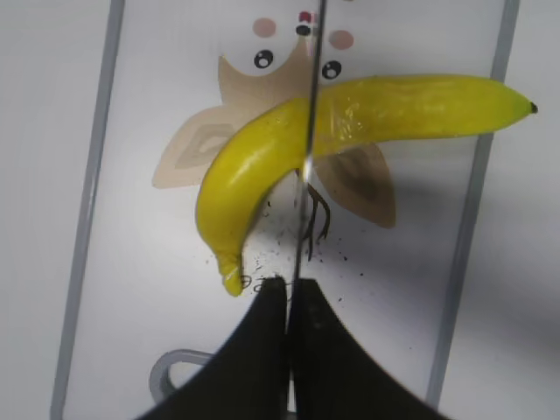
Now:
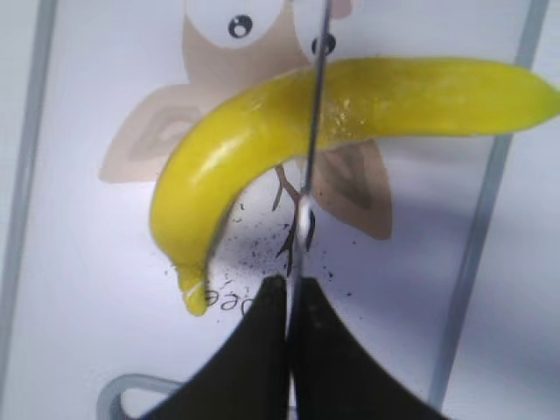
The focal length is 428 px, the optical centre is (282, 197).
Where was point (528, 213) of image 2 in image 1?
[511, 201]
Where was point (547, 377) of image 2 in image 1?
[538, 343]
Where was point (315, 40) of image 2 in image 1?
[324, 67]
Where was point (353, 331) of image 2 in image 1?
[366, 306]
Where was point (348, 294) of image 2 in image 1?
[361, 274]
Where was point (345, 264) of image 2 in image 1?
[357, 249]
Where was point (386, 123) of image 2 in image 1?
[384, 130]
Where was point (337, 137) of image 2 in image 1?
[344, 143]
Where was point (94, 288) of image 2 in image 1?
[150, 276]
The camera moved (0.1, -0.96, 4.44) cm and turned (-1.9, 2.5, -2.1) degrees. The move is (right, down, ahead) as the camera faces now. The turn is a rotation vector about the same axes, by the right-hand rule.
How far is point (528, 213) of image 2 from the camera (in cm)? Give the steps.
Match in image 1: (511, 201)
Lens distortion: small
Without the rotation = (511, 201) rotated by (1.9, -2.5, 2.1) degrees = (487, 195)
Shift in x = 487 - 528 = -41 px
Pixels from centre = 487 - 282 = 205 px
Depth = (focal length · move right - pixels from centre · move ahead) / shift = (428 · 0.1 - 205 · 4.44) / (-41) = (42.8 - 910.2) / (-41) = -867.4 / (-41) = 21.2 cm
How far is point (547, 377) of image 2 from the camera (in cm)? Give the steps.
Match in image 1: (538, 343)
Lens distortion: small
Without the rotation = (538, 343) rotated by (1.9, -2.5, 2.1) degrees = (506, 333)
Shift in y = 333 - 377 = -44 px
Pixels from centre = 333 - 197 = 136 px
Depth = (focal length · move down - pixels from centre · move ahead) / shift = (428 · (-0.96) - 136 · 4.44) / (-44) = (-410.88 - 603.84) / (-44) = -1014.72 / (-44) = 23.1 cm
